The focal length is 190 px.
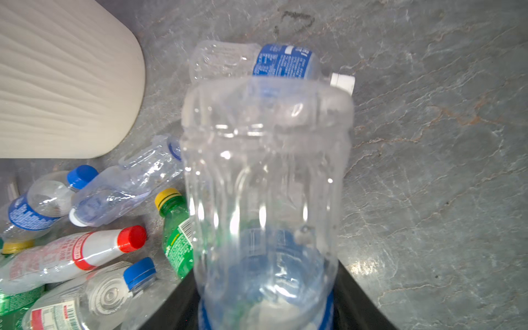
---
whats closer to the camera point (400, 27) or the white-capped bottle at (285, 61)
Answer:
The white-capped bottle at (285, 61)
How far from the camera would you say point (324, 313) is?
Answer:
2.6in
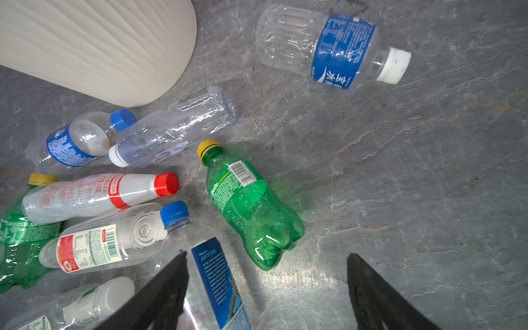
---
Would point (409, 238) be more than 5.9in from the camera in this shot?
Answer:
Yes
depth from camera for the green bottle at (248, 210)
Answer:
7.1in
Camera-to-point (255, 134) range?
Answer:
10.1in
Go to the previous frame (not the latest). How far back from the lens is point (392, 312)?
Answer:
7.1in
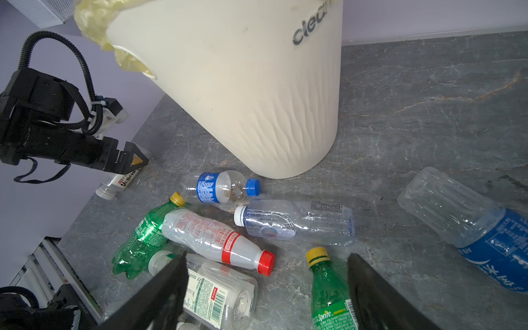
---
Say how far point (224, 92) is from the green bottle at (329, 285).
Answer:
9.2in
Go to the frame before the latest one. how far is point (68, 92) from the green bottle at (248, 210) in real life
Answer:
17.4in
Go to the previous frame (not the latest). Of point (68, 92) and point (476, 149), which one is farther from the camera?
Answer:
Point (68, 92)
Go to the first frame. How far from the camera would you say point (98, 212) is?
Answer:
9.1in
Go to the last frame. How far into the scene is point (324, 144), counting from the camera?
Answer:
12.4in
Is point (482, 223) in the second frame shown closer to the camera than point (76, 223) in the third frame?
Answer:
Yes
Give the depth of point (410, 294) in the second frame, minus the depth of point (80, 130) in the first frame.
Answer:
-1.4in
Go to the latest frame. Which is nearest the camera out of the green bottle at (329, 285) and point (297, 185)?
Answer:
The green bottle at (329, 285)
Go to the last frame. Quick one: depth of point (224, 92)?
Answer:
6.7in
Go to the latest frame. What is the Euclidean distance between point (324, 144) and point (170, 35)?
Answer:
10.1in
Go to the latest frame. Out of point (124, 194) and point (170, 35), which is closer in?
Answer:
Point (170, 35)
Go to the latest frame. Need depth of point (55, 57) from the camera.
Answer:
19.7in
